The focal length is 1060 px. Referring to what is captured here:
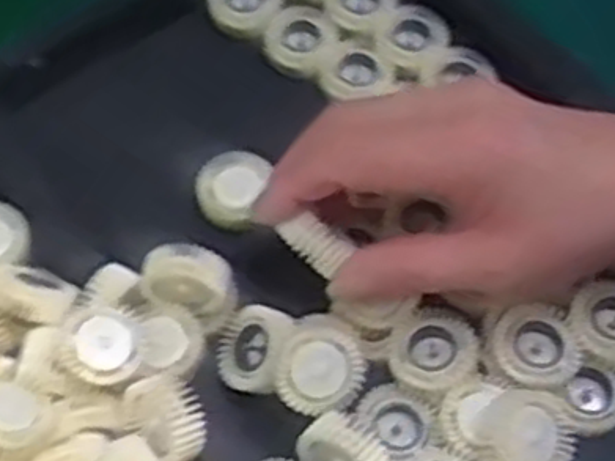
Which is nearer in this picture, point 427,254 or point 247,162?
point 427,254

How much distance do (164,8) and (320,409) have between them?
0.649 feet

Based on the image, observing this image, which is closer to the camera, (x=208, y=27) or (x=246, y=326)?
(x=246, y=326)

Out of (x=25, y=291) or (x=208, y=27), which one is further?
(x=208, y=27)

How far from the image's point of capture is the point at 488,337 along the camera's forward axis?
390mm

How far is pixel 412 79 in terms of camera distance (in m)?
0.44

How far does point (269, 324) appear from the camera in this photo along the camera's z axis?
384 millimetres

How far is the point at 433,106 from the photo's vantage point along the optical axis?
34.3 cm

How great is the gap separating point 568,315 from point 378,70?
0.13 m

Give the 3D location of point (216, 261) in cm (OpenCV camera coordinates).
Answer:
(-3.3, 1.1, 37.9)

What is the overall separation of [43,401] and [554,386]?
0.584 ft

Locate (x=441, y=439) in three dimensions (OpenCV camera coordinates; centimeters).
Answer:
(4.6, 7.3, 37.2)

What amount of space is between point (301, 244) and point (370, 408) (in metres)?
0.07

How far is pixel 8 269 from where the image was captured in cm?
38.4

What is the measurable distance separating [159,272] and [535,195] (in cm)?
13.4

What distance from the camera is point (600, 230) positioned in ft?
1.14

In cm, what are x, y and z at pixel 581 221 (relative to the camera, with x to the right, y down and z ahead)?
(8.7, -0.3, 34.7)

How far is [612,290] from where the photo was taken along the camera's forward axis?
38.9 centimetres

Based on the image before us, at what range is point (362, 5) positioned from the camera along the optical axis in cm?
46.3

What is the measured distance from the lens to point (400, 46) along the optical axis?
17.86 inches
